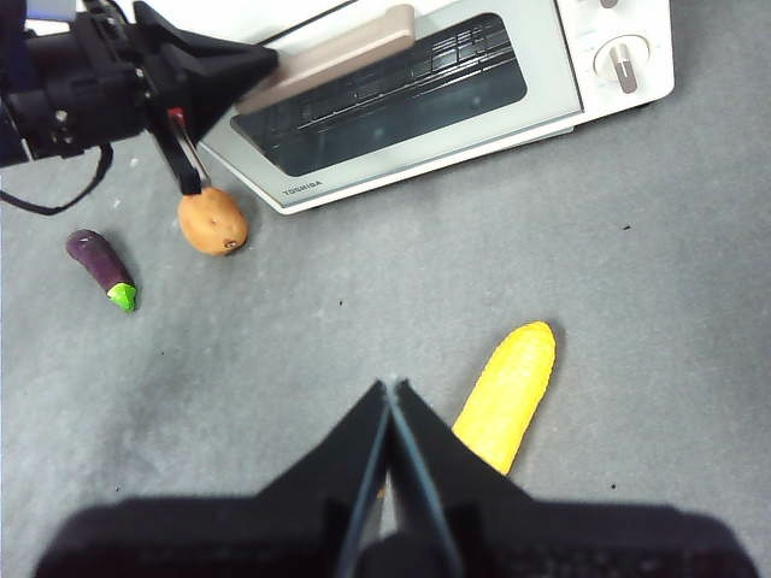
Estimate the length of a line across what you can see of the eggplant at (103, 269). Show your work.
Actual span ≈ 3.9 cm
Edge pixels: (94, 279), (118, 257)
Span in the image = √((118 − 94)² + (279 − 257)²) = 33 px
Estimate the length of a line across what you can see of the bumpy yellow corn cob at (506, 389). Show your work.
Actual span ≈ 4.1 cm
Edge pixels: (480, 376), (537, 405)
Span in the image = √((537 − 480)² + (405 − 376)²) = 64 px
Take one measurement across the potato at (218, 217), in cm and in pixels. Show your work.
Actual span ≈ 6.1 cm
Edge pixels: (185, 234), (237, 208)
Span in the image = √((237 − 185)² + (234 − 208)²) = 58 px
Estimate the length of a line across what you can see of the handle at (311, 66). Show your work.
Actual span ≈ 12.5 cm
Edge pixels: (244, 96), (414, 21)
Span in the image = √((414 − 244)² + (96 − 21)²) = 186 px
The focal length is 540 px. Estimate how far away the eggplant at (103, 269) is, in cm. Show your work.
Distance = focal length × actual span / span in the image = 540 × 3.9 / 33 = 63.8 cm
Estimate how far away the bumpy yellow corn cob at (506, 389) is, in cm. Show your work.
Distance = focal length × actual span / span in the image = 540 × 4.1 / 64 = 34.6 cm
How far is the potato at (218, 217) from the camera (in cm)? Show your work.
Distance = focal length × actual span / span in the image = 540 × 6.1 / 58 = 56.8 cm
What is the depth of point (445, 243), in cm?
47.3
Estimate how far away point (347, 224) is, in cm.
53.5
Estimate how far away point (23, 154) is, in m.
0.319
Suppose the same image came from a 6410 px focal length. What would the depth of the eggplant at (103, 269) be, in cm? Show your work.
Distance = focal length × actual span / span in the image = 6410 × 3.9 / 33 = 757.5 cm
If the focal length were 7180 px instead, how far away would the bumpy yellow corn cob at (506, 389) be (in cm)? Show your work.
Distance = focal length × actual span / span in the image = 7180 × 4.1 / 64 = 460.0 cm
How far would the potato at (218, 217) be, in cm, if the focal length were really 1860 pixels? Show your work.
Distance = focal length × actual span / span in the image = 1860 × 6.1 / 58 = 195.6 cm
